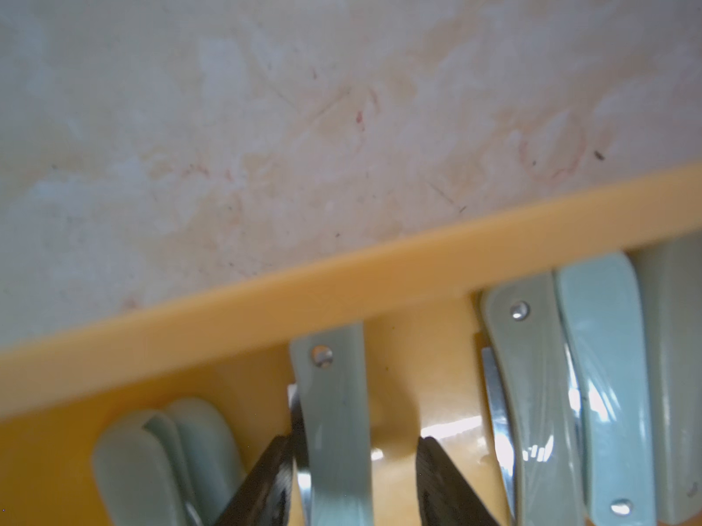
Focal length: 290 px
Q1. How far back from the lens is the spot at column 563, row 79 in cm?
A1. 8.4cm

Q2. the depth at the spot at column 576, row 22 in cm?
A2. 8.2cm

Q3. Looking at this photo, what's the depth of the spot at column 28, row 77 in cm?
A3. 7.2cm

Q4. Length of the straight line joining the spot at column 563, row 79 and the spot at column 320, row 458 in cm?
A4. 11.9cm

Q5. Is the spot at column 39, row 450 less than 5cm from the camera? Yes or no?
A5. No

